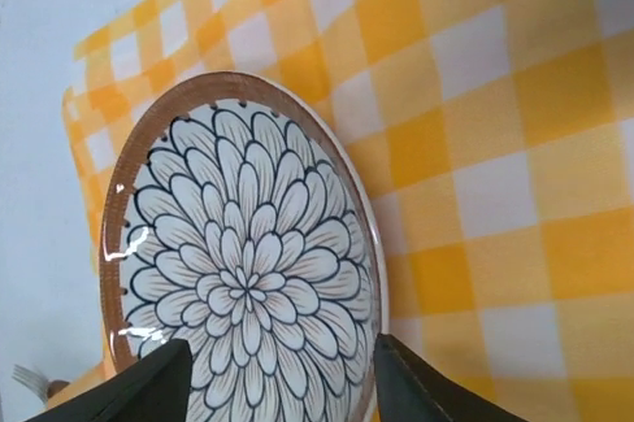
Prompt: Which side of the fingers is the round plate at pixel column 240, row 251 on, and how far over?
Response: 0.025 meters left

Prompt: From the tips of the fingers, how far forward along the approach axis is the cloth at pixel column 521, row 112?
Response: ~0.068 meters

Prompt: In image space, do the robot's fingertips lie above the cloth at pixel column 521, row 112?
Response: no

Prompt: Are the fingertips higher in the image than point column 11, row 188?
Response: no

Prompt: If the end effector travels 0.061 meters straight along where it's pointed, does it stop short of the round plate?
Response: yes

